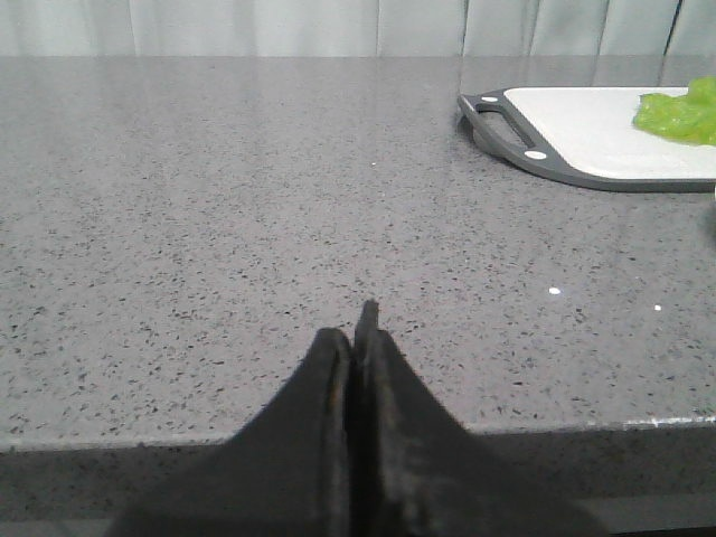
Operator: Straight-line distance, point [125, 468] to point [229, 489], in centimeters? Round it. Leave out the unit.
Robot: 15
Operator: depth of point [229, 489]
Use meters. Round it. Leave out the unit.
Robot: 0.06
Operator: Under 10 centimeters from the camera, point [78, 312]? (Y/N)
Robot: N
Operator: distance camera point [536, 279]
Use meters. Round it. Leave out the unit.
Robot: 0.27
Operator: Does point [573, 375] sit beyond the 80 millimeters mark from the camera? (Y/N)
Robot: Y
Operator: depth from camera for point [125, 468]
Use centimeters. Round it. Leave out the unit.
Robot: 18
